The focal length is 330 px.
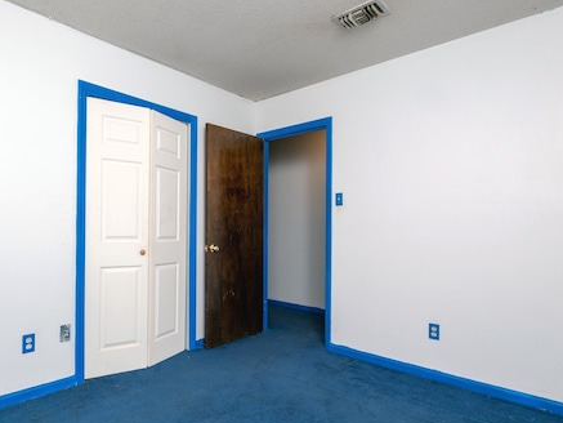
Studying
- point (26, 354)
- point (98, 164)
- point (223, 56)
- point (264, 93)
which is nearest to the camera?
point (26, 354)

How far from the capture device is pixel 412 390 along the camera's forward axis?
2.48 metres

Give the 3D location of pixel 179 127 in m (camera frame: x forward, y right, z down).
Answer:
(3.14, -1.01, -0.81)

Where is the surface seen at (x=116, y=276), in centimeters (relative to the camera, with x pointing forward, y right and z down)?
(250, -136, 53)

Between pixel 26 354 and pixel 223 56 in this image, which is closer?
pixel 26 354

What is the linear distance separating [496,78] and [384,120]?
0.81 meters

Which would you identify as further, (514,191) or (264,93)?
(264,93)

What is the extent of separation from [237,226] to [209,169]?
0.68 m

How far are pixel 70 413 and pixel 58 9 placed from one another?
269cm

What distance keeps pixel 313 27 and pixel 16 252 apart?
8.67 ft

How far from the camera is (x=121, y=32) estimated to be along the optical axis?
2.49 metres

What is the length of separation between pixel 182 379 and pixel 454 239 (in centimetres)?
239

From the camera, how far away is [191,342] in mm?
3039

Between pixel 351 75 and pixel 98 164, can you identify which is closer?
pixel 98 164

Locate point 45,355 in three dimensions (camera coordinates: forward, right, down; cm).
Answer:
(207, -167, 102)

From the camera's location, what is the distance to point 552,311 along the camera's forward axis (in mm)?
2374

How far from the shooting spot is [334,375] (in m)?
2.62

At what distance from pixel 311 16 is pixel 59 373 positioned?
10.2ft

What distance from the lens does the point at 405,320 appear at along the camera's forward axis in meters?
2.87

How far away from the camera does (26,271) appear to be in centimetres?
203

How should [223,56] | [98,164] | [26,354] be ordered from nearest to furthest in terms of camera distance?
[26,354] → [98,164] → [223,56]

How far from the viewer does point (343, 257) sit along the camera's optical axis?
128 inches

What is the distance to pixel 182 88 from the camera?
10.4 ft
